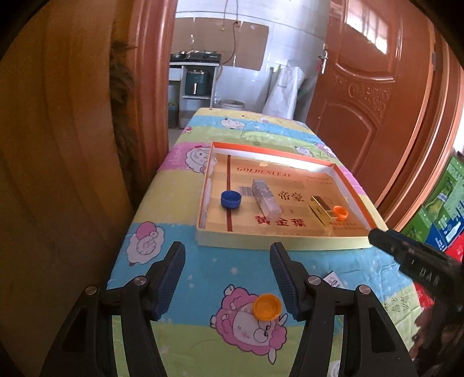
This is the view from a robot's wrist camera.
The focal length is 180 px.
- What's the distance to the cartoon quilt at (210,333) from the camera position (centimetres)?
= 13.7
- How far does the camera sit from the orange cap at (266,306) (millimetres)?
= 158
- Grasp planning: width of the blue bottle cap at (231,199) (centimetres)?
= 3.2
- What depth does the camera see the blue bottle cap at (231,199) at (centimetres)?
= 26.3
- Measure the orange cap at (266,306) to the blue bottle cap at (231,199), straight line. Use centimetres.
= 15.6
